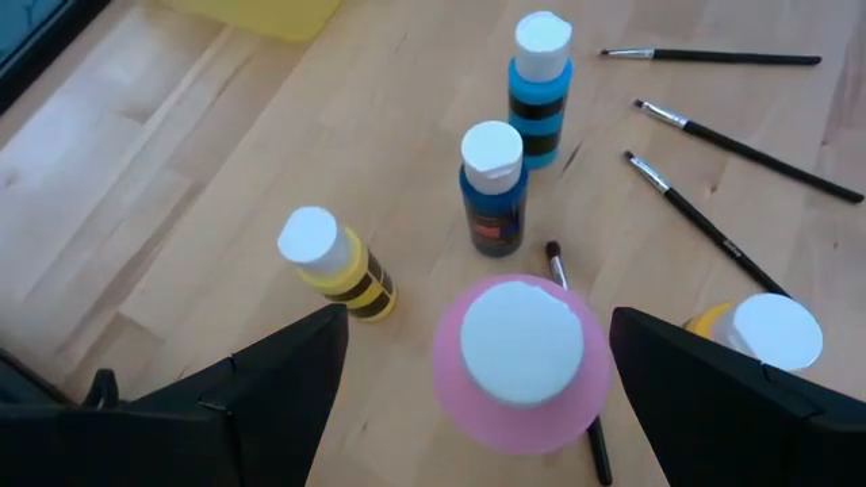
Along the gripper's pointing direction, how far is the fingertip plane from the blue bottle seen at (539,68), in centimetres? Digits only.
13.7
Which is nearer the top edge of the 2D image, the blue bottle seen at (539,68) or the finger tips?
the blue bottle seen at (539,68)
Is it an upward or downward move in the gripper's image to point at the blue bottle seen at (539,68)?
up
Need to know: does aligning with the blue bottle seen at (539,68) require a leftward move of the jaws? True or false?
false
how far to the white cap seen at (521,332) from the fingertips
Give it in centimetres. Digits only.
1.5
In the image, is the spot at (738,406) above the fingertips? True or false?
false
